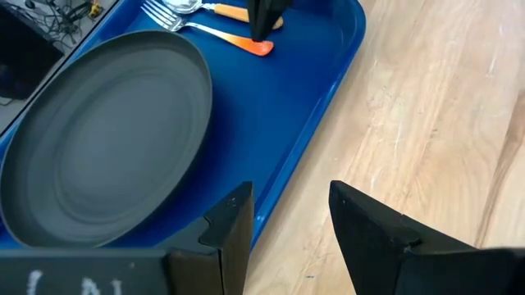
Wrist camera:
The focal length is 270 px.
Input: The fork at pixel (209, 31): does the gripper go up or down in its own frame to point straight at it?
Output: up
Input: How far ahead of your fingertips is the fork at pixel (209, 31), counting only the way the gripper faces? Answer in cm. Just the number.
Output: 26.9
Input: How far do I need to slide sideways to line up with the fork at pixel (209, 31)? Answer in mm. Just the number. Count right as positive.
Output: -81
